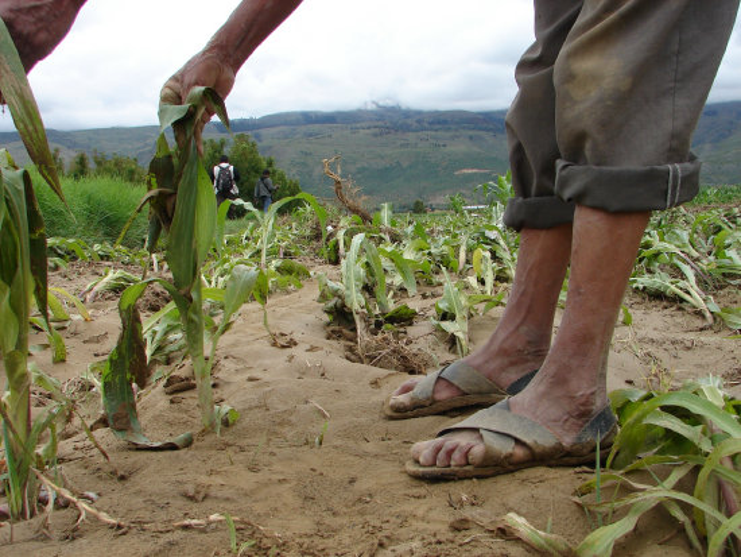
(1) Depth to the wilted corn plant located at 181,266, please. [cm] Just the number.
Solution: 102.0
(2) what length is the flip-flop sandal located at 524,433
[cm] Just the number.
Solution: 25.7
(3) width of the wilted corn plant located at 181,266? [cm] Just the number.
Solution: 15.2
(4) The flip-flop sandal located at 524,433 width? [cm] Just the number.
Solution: 8.0
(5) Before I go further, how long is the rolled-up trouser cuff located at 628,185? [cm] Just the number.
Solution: 16.4
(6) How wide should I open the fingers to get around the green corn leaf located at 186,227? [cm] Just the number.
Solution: 4.7
